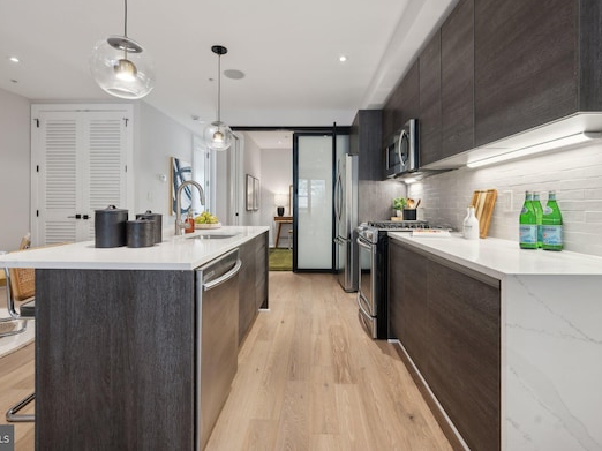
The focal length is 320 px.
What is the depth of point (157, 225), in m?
1.80
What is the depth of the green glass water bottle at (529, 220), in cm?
163.4
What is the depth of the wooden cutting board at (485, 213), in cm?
216.5
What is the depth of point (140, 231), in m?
1.59
